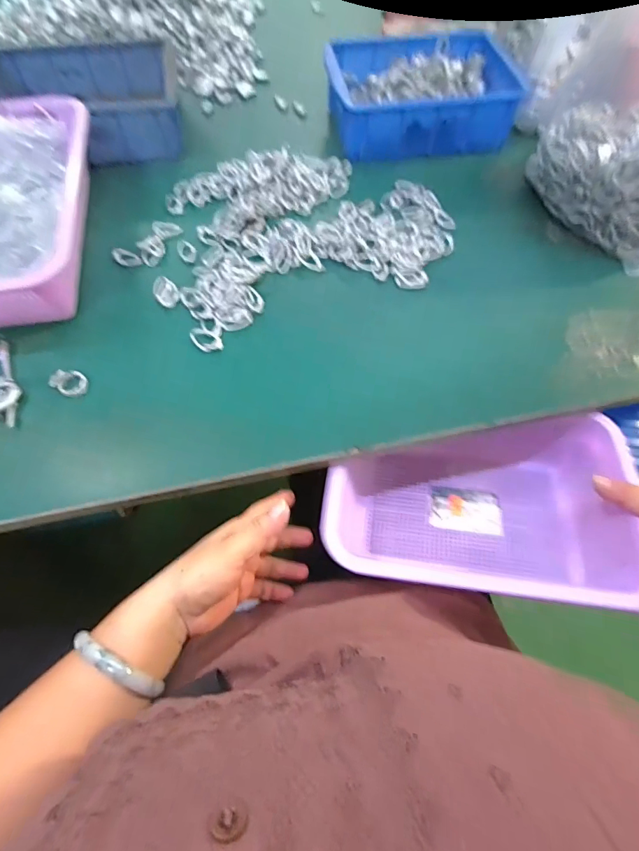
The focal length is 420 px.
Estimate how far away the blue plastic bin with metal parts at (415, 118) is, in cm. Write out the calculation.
Edge pixels: (328, 104), (529, 87)
Physical span: about 27.6 cm
Apparent span = sqrt((529 - 328)^2 + (104 - 87)^2) = 202 px
Distance from the camera = focal length * physical span / apparent span = 420 * 27.6 / 202 = 57.4 cm
